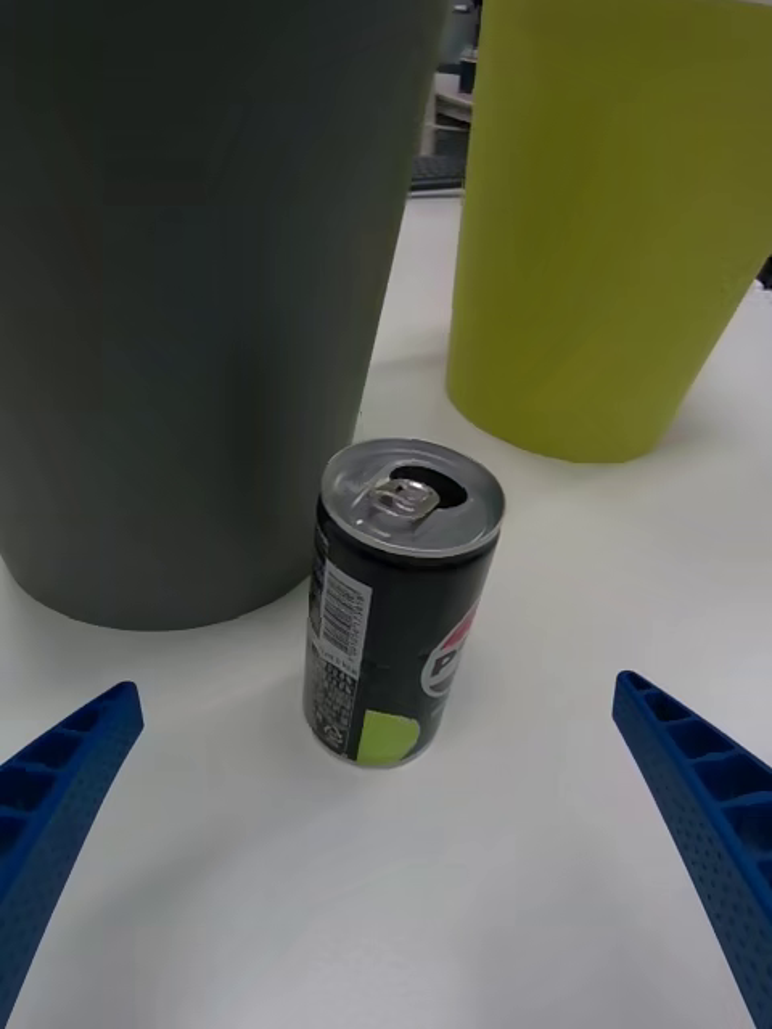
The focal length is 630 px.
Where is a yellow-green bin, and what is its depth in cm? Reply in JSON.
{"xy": [607, 216], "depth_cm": 29.8}
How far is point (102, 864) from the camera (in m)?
0.186
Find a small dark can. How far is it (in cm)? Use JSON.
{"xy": [398, 624], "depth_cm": 17.3}
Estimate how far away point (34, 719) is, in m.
0.220
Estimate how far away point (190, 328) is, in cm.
16.9
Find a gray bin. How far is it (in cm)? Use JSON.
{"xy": [195, 290], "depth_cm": 16.2}
